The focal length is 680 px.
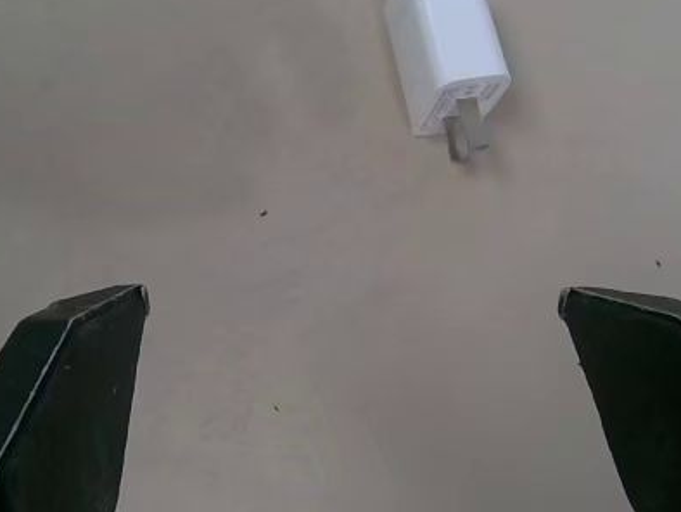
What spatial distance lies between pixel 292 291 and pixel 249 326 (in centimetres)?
1.5

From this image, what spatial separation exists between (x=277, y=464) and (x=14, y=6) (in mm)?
158

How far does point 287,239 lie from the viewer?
0.630 feet

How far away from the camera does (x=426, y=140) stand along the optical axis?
0.206 metres

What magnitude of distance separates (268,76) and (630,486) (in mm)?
155

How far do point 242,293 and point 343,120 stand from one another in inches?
2.39

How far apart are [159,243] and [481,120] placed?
0.316 ft

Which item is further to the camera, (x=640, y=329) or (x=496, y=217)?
(x=496, y=217)

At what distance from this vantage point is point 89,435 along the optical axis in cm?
7.5

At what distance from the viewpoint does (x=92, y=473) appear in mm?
76

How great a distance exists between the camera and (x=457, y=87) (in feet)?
0.588

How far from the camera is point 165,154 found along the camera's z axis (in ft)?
0.639

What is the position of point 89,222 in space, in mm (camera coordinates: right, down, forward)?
(-70, -9, 187)

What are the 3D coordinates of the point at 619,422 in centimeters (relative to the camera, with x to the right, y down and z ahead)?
(3.6, 2.1, 9.0)

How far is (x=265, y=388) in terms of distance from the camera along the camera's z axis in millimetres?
178

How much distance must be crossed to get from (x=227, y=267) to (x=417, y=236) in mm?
55

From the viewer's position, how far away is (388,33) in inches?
8.38

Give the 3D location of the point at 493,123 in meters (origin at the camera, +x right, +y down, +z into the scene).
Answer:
(0.047, -0.041, 0.210)

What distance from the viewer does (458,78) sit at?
0.578 feet

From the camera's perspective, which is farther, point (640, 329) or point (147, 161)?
point (147, 161)
